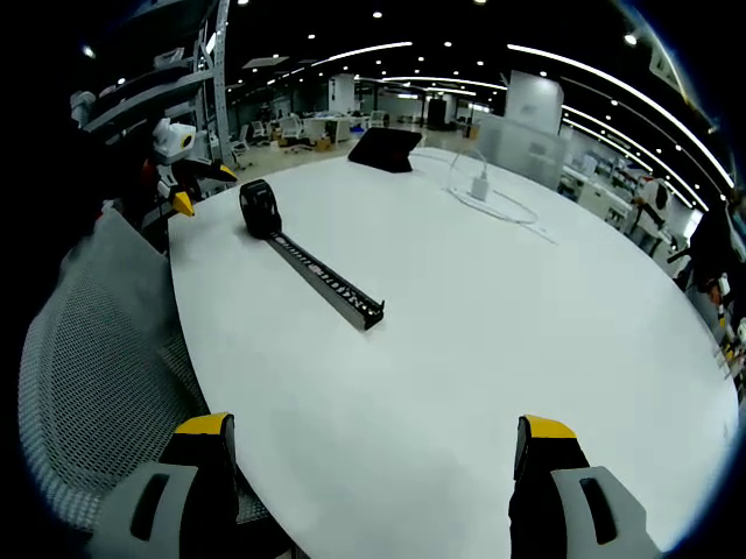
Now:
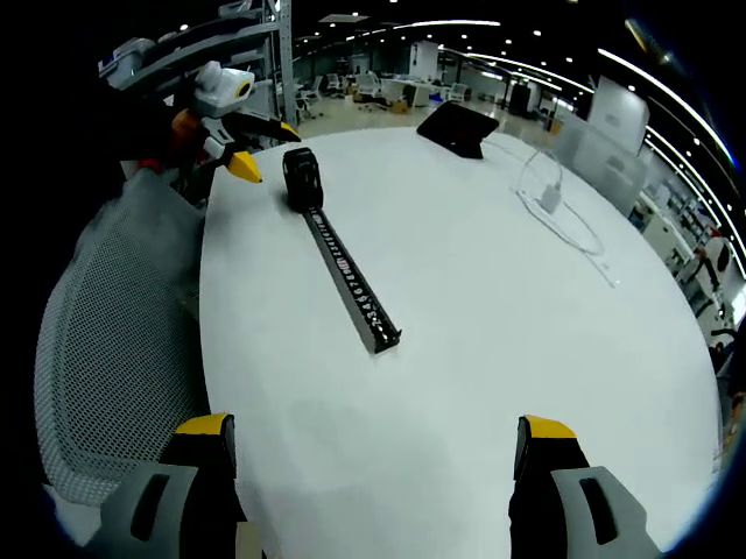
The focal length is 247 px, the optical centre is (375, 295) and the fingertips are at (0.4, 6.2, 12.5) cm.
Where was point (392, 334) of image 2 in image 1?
[376, 309]
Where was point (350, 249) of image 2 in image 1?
[317, 257]
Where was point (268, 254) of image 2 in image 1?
[241, 276]
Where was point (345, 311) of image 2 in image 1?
[326, 303]
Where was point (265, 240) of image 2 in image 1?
[234, 266]
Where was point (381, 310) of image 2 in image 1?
[360, 293]
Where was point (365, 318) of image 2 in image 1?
[348, 303]
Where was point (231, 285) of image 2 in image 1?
[211, 307]
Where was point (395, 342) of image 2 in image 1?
[380, 315]
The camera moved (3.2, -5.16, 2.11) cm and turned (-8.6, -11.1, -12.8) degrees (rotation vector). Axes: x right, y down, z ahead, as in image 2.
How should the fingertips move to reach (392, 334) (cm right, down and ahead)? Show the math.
Match in image 1: (376, 309)
Lens distortion: small
Without the rotation = (376, 309) rotated by (8.6, 11.1, 12.8) degrees = (425, 277)
Parallax in y = 277 - 334 = -57 px
Pixels from centre = 277 - 295 = -18 px
Depth = (focal length * move down - pixels from centre * move ahead) / parallax = (247 * (-5.16) - (-18) * 2.11) / (-57) = (-1274.52 - (-37.98)) / (-57) = -1236.54 / (-57) = 21.7 cm
Right of the camera = (x - centre x) * depth / focal length = (392 - 375) * 21.7 / 247 = 1.5 cm
Down from the camera = (y - centre y) * depth / focal length = (334 - 295) * 21.7 / 247 = 3.4 cm
Offset = (right, down, depth) - fingertips = (1.5, 3.4, 21.7) - (0.4, 6.2, 12.5) = (1.1, -2.8, 9.2) cm
Between the fingers? no
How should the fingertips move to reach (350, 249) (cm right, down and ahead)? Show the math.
Match in image 1: (317, 257)
Lens distortion: small
Without the rotation = (317, 257) rotated by (8.6, 11.1, 12.8) degrees = (378, 212)
Parallax in y = 212 - 249 = -37 px
Pixels from centre = 212 - 295 = -83 px
Depth = (focal length * move down - pixels from centre * move ahead) / parallax = (247 * (-5.16) - (-83) * 2.11) / (-37) = (-1274.52 - (-175.13)) / (-37) = -1099.39 / (-37) = 29.7 cm
Right of the camera = (x - centre x) * depth / focal length = (350 - 375) * 29.7 / 247 = -3.0 cm
Down from the camera = (y - centre y) * depth / focal length = (249 - 295) * 29.7 / 247 = -5.5 cm
Offset = (right, down, depth) - fingertips = (-3.0, -5.5, 29.7) - (0.4, 6.2, 12.5) = (-3.4, -11.7, 17.2) cm
Between the fingers? no
